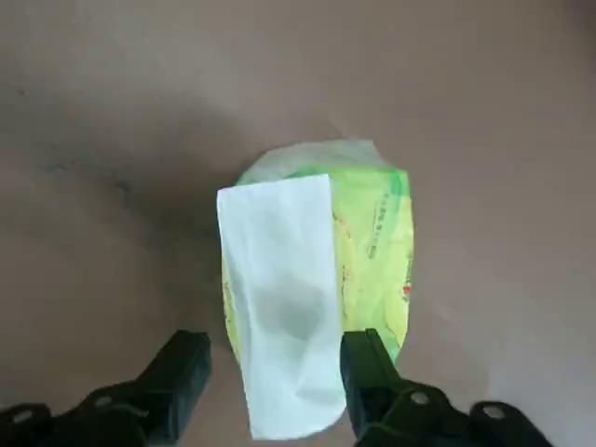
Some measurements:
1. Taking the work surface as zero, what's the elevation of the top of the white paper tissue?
7.3 cm
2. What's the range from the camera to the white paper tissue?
16.4 cm
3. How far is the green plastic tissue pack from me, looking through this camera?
18.2 cm
